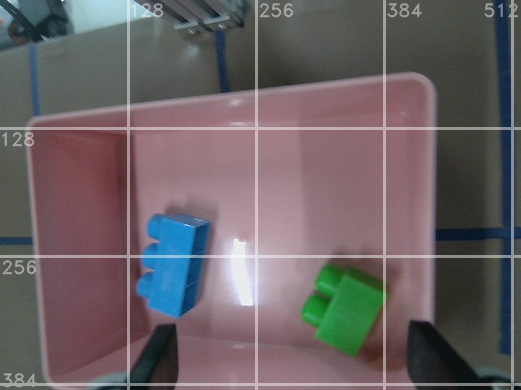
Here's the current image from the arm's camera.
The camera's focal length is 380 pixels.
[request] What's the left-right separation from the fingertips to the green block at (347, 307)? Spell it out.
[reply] Right: six centimetres.
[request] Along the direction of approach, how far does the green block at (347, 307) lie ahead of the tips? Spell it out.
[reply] Fifteen centimetres.
